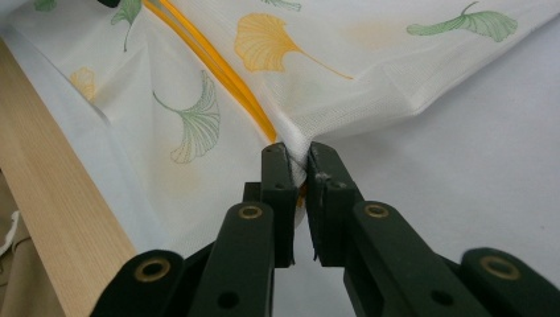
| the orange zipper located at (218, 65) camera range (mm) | 166 |
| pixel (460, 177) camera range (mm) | 146 |
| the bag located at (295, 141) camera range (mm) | 106 |
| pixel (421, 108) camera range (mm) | 156 |
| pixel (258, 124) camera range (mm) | 162 |
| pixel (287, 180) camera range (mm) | 83 |
